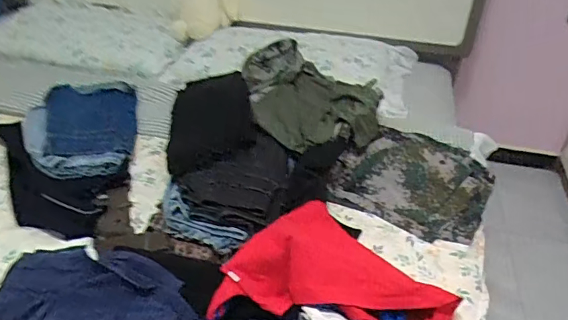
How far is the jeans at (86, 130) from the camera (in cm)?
123.6
